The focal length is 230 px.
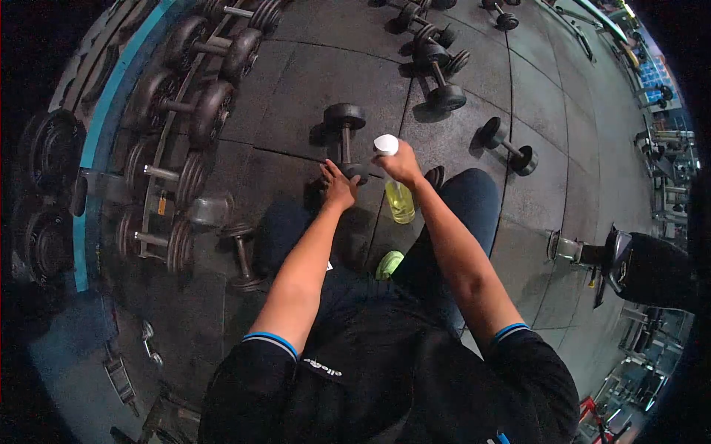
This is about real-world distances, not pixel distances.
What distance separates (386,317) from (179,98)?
0.85 m

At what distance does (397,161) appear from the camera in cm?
46.9

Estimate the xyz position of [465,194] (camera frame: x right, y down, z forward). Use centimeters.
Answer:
(25.8, -7.5, 49.5)

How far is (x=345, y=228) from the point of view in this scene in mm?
692

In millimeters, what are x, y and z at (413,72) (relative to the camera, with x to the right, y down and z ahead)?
(231, -618, 743)

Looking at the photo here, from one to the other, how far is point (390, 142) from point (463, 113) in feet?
1.81

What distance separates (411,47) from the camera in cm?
70.9

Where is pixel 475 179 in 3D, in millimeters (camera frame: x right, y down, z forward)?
(280, -110, 479)

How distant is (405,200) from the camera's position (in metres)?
0.64

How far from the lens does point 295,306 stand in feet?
0.98

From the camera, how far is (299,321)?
0.962 feet

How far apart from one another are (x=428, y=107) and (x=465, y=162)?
0.26m

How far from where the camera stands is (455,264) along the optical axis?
1.253ft

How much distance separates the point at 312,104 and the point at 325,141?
0.511ft

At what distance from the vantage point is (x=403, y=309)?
0.40 meters

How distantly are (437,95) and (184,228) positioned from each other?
97.4cm

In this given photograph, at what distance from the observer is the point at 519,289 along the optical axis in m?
0.86
